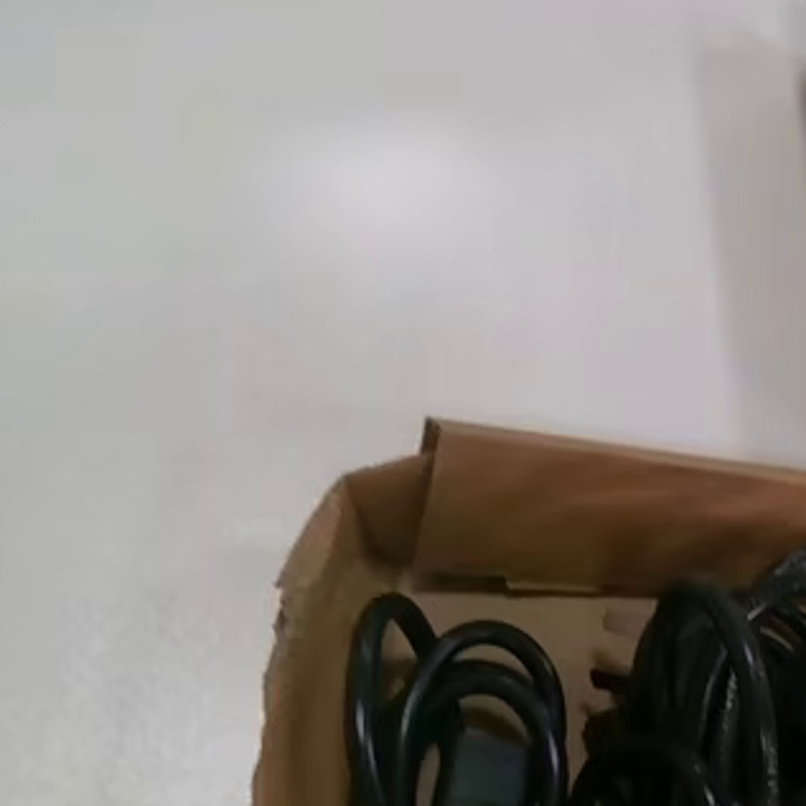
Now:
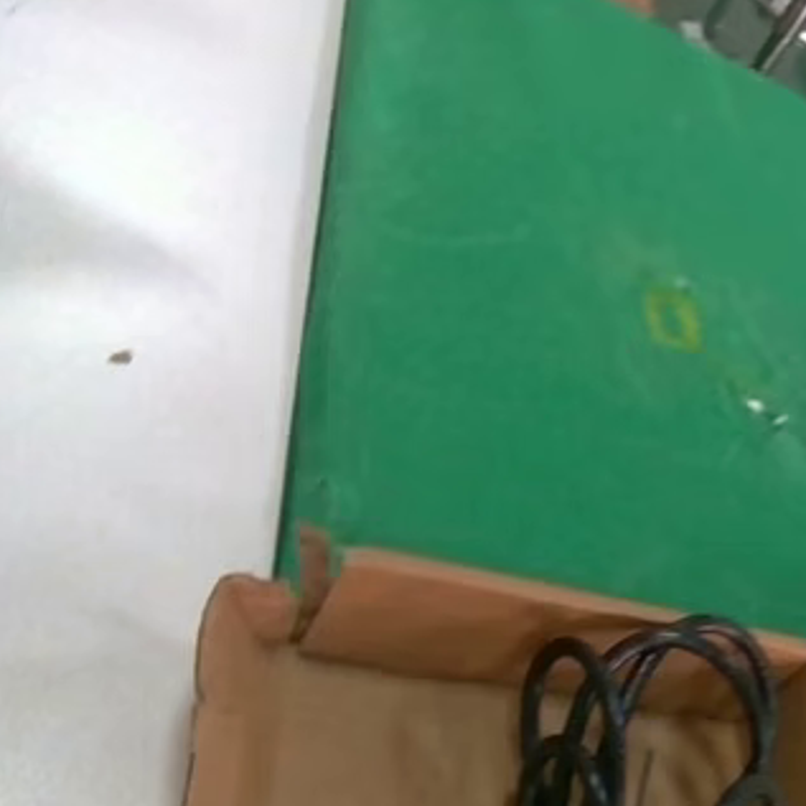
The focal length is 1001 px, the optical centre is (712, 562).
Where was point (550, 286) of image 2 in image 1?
out of view
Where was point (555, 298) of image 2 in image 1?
out of view
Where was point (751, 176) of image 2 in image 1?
out of view
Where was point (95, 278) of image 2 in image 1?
out of view
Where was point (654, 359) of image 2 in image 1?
out of view
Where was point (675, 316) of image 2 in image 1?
out of view
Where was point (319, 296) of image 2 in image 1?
out of view
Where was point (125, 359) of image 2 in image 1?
out of view
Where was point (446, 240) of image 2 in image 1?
out of view
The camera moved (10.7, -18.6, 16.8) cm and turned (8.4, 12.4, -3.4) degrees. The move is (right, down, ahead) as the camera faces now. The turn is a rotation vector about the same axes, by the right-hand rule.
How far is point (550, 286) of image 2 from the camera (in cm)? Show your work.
Match in image 1: out of view, so can't triangulate
Estimated depth ≈ 47.8 cm
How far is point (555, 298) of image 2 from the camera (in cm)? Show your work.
Match in image 1: out of view, so can't triangulate
Estimated depth ≈ 47.4 cm
